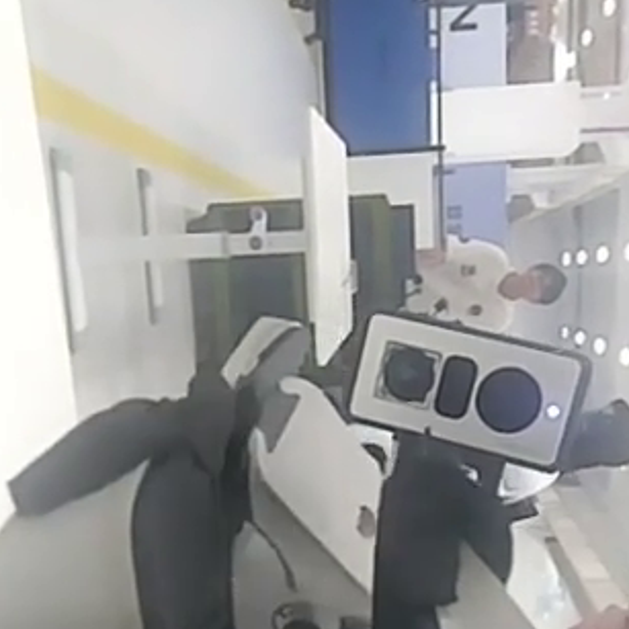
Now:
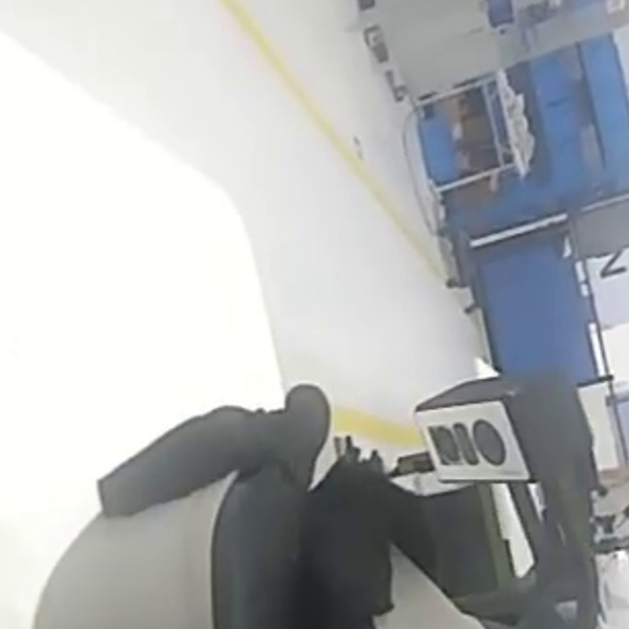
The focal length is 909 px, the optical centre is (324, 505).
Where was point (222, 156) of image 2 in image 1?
out of view
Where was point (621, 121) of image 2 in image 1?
out of view
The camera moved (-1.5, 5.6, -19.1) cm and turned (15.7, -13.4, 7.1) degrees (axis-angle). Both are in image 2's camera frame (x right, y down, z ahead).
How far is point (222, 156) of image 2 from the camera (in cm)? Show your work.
Same point in image 1: out of view, so can't triangulate
Depth ≈ 284.5 cm
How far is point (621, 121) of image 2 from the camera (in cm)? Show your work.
Same point in image 1: out of view, so can't triangulate
Depth ≈ 540.9 cm
